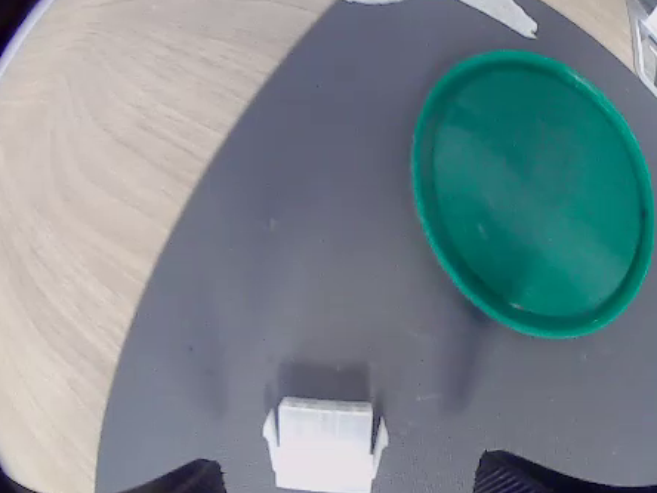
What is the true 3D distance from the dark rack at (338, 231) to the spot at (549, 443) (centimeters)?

dark rack not visible

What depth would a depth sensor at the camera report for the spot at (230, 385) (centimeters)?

10.3

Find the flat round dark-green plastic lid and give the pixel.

(533, 196)

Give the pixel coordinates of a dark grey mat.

(329, 261)

